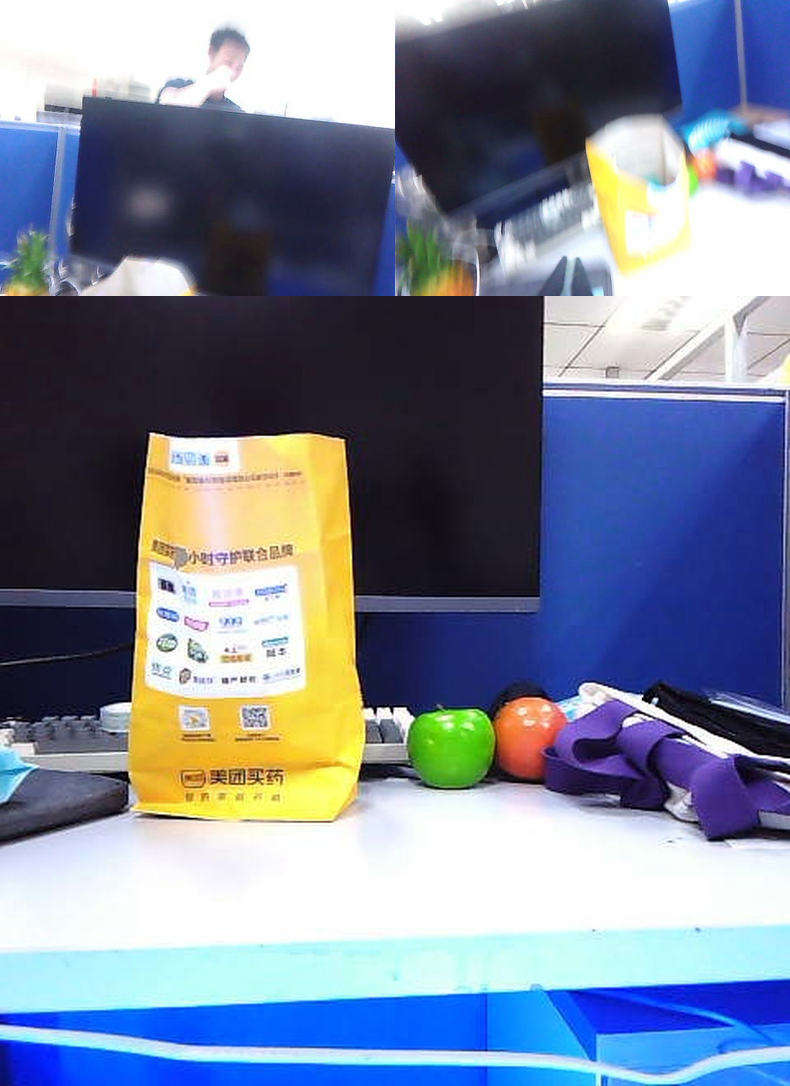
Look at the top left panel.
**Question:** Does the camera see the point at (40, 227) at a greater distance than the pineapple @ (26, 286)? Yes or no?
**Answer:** yes

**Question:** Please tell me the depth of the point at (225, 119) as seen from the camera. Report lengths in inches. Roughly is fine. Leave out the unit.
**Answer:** 27

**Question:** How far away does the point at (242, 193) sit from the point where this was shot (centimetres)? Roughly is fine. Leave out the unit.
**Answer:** 67

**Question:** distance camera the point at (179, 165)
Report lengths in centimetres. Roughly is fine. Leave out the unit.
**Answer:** 73

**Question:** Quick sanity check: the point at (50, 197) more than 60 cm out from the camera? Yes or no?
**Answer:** yes

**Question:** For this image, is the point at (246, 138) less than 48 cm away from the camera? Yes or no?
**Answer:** no

